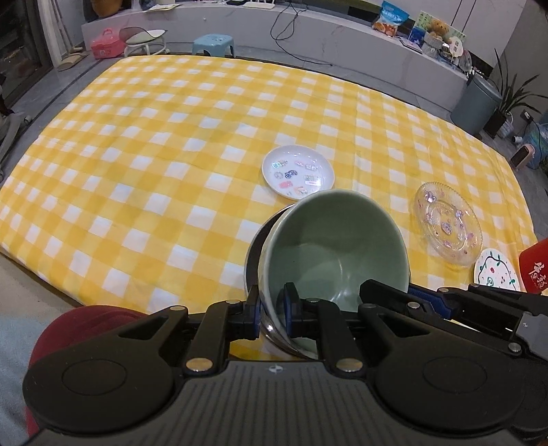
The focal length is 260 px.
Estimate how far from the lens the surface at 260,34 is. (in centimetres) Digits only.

132.9

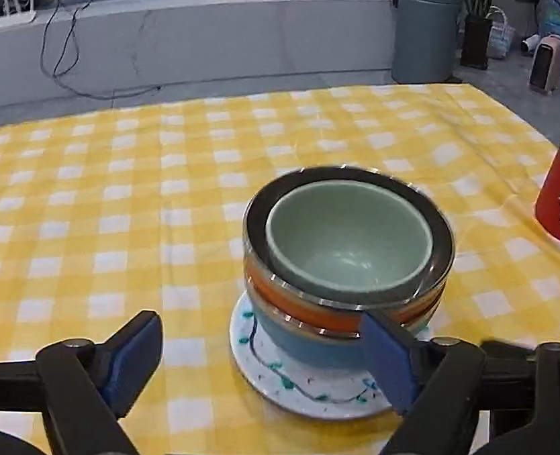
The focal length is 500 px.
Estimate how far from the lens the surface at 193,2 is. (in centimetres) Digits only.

168.3

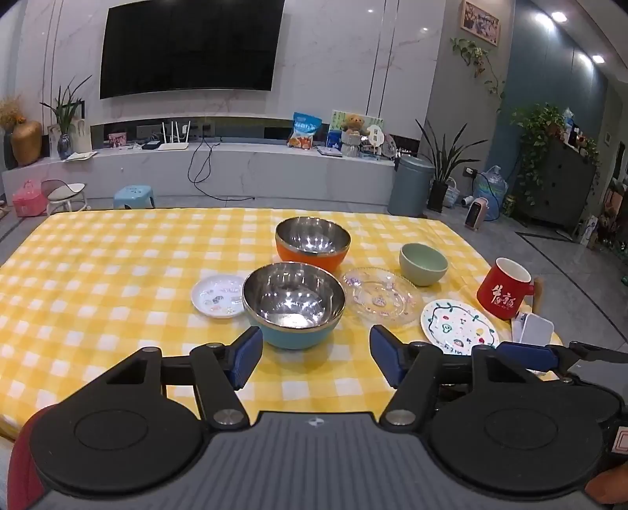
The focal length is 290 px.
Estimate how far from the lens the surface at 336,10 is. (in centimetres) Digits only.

141.4

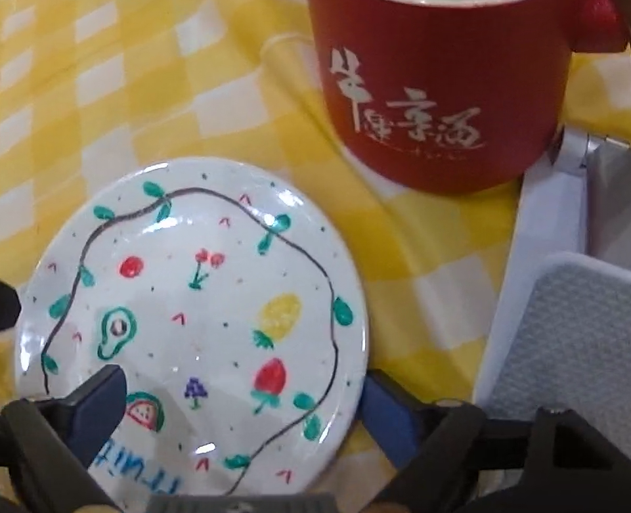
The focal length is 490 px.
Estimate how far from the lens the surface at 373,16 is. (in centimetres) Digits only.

10.8

